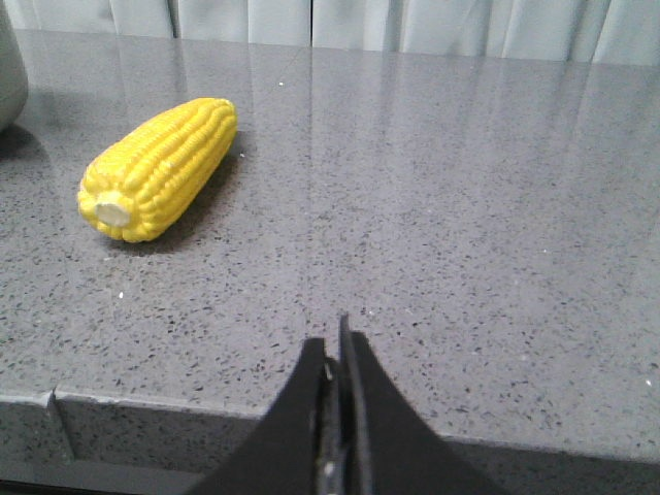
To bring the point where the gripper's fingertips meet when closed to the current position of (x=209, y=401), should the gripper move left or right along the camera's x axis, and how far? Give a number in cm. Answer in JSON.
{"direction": "left", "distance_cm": 4.6}

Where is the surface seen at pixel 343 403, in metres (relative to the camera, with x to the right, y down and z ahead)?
(0.003, 0.032, 0.096)

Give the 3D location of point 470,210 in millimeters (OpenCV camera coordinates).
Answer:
(91, -16, 321)

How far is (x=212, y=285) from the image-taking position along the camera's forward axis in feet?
0.808

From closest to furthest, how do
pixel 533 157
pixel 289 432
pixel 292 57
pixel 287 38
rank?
pixel 289 432
pixel 533 157
pixel 292 57
pixel 287 38

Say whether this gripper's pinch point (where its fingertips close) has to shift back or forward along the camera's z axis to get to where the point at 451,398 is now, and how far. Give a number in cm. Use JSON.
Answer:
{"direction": "forward", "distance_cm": 7.5}

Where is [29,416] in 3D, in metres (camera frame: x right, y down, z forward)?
(-0.110, 0.067, 0.189)

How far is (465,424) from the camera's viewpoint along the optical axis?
18.2 centimetres

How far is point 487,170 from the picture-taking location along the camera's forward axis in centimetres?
37.4

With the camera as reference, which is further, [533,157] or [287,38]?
[287,38]

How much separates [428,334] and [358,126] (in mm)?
266

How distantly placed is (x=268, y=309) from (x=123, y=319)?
63 mm

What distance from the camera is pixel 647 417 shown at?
0.188m

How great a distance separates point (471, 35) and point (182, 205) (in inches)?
22.52

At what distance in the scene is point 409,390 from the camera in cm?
19.5

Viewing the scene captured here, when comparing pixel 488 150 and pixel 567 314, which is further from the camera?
pixel 488 150

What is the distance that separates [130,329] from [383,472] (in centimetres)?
17.8

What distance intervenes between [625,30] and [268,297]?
684 mm

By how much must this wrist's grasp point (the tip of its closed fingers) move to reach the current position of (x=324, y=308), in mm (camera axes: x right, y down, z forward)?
(-4, 2, 117)

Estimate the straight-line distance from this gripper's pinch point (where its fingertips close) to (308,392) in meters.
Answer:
0.030

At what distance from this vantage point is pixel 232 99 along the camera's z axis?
50.4 cm

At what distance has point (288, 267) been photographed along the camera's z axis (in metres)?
0.260

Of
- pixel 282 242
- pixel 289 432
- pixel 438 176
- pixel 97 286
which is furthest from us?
pixel 438 176

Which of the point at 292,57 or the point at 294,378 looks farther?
the point at 292,57

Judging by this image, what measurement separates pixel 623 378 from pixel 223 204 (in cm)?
22.7

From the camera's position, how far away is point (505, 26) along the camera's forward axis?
69.3 centimetres

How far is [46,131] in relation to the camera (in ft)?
1.342
